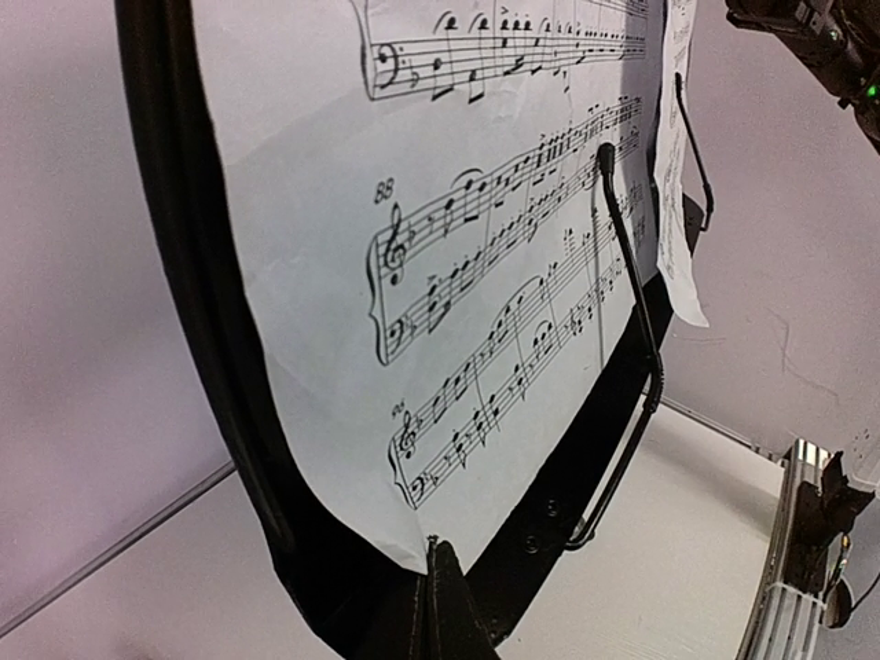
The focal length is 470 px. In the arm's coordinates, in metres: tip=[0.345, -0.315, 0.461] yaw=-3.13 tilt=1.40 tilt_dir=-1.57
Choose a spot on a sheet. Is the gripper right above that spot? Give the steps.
Sheet: at (437, 292)
Going straight down, the gripper lands at: (425, 564)
Error right in the image ≈ 0.000 m
Error up in the image ≈ 0.023 m
Image right, in the arm's axes = (cos(yaw), sin(yaw)) = (cos(-3.13), sin(-3.13)) = (-1.000, -0.012)
Image up, in the arm's axes = (-sin(yaw), cos(yaw)) = (0.012, -1.000)
Move = error right * image right + error up * image up = 0.000 * (-1.000, -0.012) + 0.023 * (0.012, -1.000) = (0.000, -0.023) m
New position = tip + move = (0.345, -0.315) + (0.000, -0.023) = (0.345, -0.338) m
Distance to move = sqrt(0.000^2 + (-0.023)^2) = 0.023 m
Lined up (within 0.02 m)? 0.023 >= 0.02, so no
